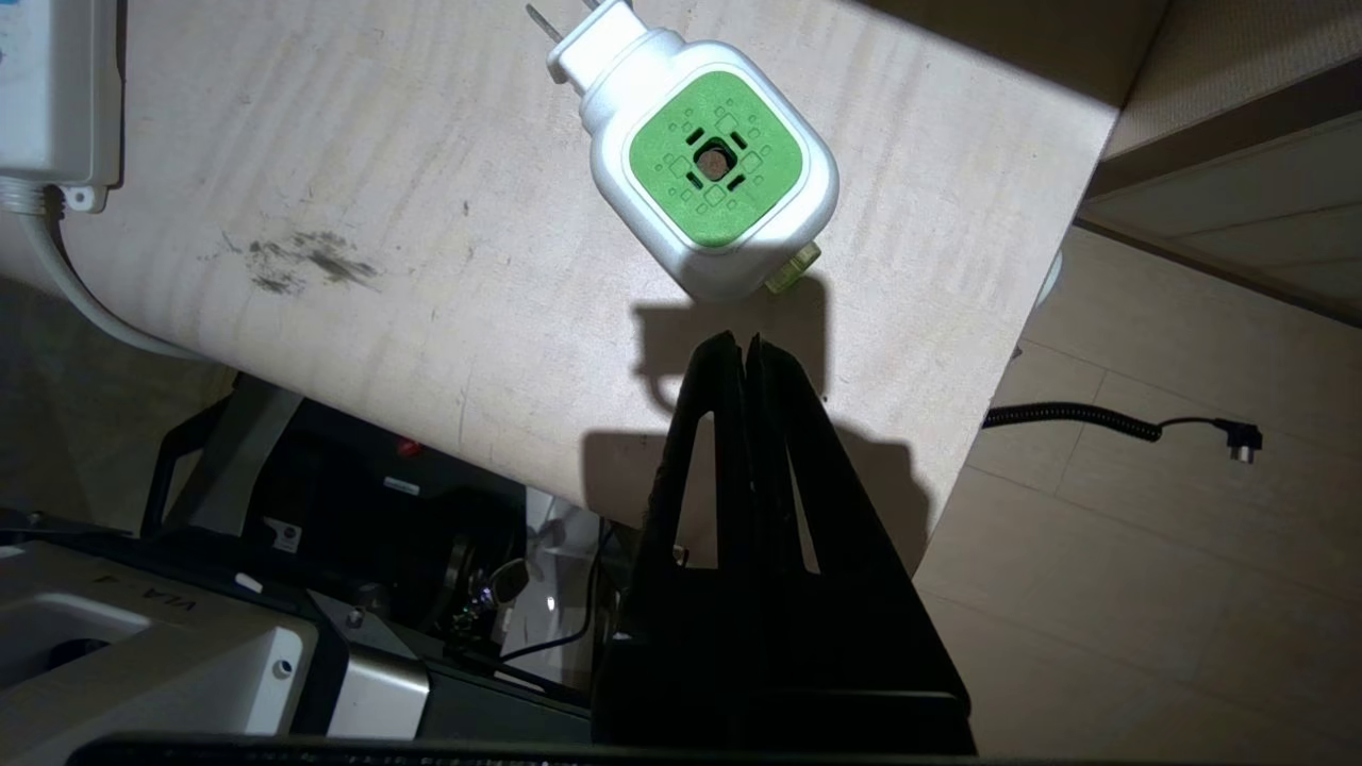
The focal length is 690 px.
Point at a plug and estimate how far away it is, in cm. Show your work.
Position in the image: (711, 161)
Endpoints: (602, 195), (752, 62)
Span in pixels = √((752 − 602)² + (195 − 62)²) = 200 px
Actual span ≈ 4.9 cm
Depth = focal length × actual span ÷ span in pixels = 690 × 4.9 ÷ 200 = 16.9 cm
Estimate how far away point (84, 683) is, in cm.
32.7
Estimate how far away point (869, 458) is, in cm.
25.2
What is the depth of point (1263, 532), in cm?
96.1
